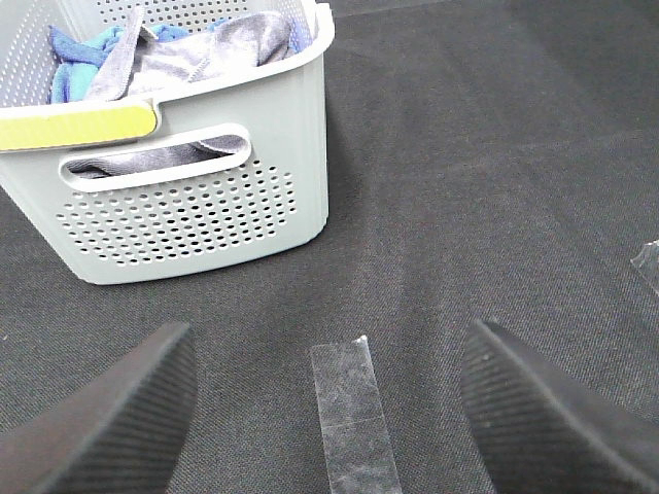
Prompt: In the direction the gripper is pointing, how far off is the pale grey perforated plastic basket at (206, 211)?
Response: ~256 mm

Prompt: Is the black fabric table cover at (494, 175) less than 700 mm from the gripper's fingertips? True or false?
Response: true

Prompt: How far in the gripper's pointing direction does the yellow strip at (72, 125) lie beyond the fingertips?
Response: ~186 mm

Prompt: The pale grey perforated plastic basket at (206, 211): left or right of the hand?
Response: left

Prompt: In the gripper frame, what's the up/down move from the current aim to the yellow strip at (72, 125)?
Response: up 23 mm

